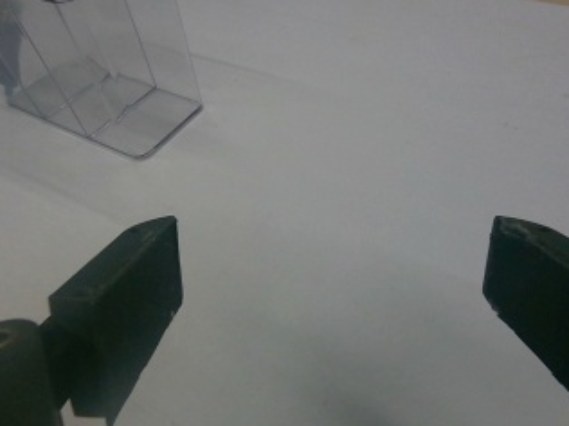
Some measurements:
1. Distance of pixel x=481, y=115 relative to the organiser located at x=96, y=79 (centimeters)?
20.8
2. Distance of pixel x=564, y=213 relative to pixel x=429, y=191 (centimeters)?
6.2
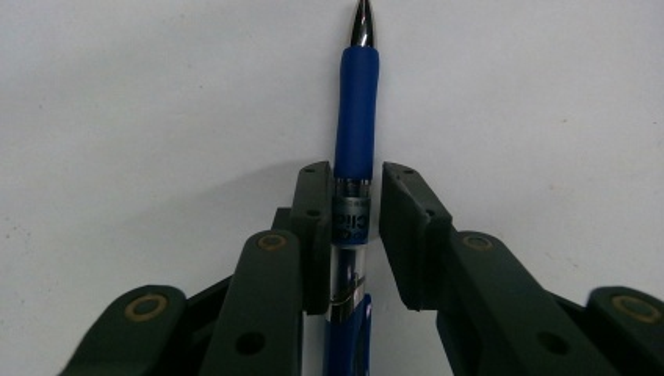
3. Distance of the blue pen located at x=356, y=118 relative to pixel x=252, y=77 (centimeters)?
3.8
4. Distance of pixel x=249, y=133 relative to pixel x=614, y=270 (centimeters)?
13.0
